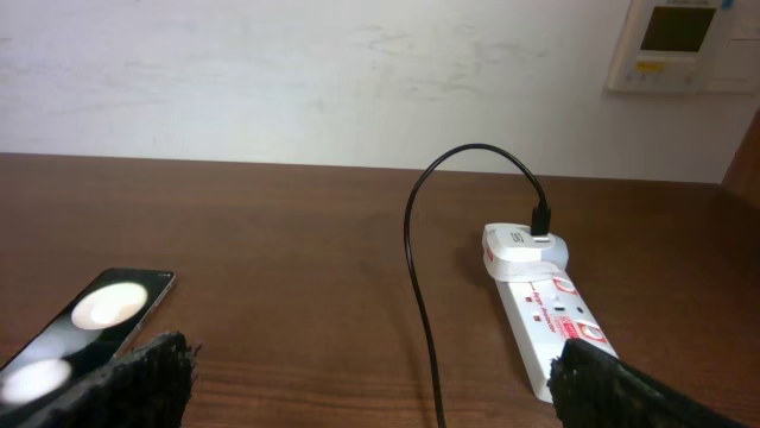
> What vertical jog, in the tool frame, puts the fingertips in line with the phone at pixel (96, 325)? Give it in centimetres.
down by 14.1 cm
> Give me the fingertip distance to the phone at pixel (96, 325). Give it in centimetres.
approx. 31.9 cm
